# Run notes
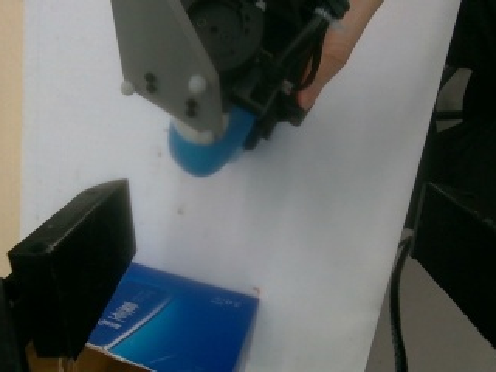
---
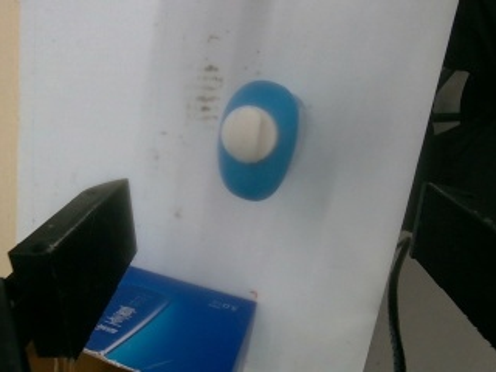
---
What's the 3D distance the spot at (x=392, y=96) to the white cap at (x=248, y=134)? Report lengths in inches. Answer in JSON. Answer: {"value_in": 9.0}
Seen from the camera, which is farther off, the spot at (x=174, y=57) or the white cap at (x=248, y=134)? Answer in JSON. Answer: {"value": "spot at (x=174, y=57)"}
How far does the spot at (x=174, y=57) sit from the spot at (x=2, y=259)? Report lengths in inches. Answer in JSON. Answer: {"value_in": 15.8}
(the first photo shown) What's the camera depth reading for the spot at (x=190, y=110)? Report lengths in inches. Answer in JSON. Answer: {"value_in": 5.6}
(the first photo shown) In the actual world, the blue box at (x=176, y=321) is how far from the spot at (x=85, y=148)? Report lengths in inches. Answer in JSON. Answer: {"value_in": 10.0}
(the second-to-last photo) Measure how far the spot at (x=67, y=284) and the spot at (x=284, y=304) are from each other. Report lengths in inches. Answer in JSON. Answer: {"value_in": 14.9}
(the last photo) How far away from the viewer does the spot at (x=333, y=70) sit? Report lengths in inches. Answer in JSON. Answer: {"value_in": 14.1}
